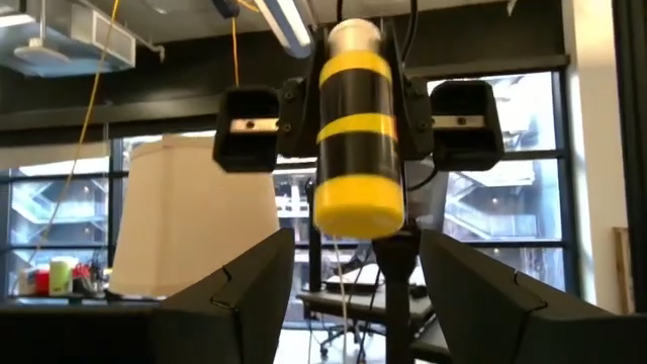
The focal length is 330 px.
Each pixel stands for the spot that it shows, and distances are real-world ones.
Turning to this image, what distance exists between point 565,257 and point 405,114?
12.355 ft

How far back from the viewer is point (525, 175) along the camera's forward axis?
3.178m

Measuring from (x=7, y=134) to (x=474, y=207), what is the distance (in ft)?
17.226

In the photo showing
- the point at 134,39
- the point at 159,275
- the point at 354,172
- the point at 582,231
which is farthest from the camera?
the point at 134,39

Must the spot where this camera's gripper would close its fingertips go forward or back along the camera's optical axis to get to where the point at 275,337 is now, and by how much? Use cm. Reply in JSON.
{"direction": "back", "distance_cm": 2.6}

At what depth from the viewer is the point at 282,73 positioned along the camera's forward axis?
333.3cm

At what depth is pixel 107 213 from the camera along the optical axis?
3611mm

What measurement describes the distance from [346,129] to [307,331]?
10.722 ft

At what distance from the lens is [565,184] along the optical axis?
311.0 cm

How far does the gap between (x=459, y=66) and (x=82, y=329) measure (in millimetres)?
3533

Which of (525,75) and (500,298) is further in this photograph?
(525,75)

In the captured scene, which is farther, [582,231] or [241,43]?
[241,43]

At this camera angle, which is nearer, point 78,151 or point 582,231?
point 582,231

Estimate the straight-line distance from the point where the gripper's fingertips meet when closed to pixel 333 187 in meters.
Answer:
0.023

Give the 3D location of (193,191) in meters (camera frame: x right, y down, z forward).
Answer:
(-0.177, 0.008, 0.434)

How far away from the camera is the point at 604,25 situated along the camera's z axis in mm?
2804

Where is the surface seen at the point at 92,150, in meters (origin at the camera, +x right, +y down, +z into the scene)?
(-2.623, -0.394, 3.632)

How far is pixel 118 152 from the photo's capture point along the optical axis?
142.29 inches

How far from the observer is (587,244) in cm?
289.9

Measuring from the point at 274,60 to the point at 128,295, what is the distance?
10.745 feet

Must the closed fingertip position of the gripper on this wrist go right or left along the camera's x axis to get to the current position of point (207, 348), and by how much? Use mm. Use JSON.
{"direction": "left", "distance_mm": 27}

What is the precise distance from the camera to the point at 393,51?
152 mm

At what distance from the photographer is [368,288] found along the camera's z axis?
116.8cm

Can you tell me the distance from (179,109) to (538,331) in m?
3.905

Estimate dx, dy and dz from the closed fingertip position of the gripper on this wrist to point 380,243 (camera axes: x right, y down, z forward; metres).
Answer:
(0.086, 0.084, 0.474)

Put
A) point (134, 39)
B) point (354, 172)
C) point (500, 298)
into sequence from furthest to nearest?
point (134, 39) → point (354, 172) → point (500, 298)

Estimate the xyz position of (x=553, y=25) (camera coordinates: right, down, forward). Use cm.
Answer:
(208.5, -146.5, 297.3)
